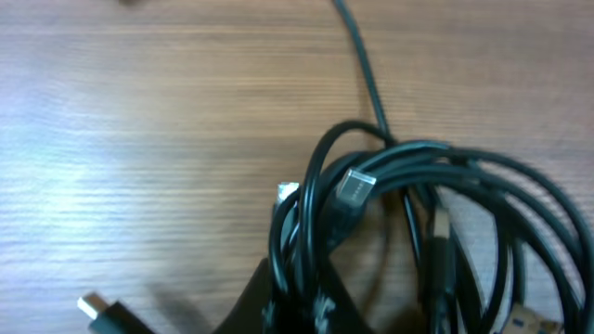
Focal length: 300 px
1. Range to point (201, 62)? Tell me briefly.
124 mm.
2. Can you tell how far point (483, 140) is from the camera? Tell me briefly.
It's 130 mm away.
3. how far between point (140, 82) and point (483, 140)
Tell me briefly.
145 mm
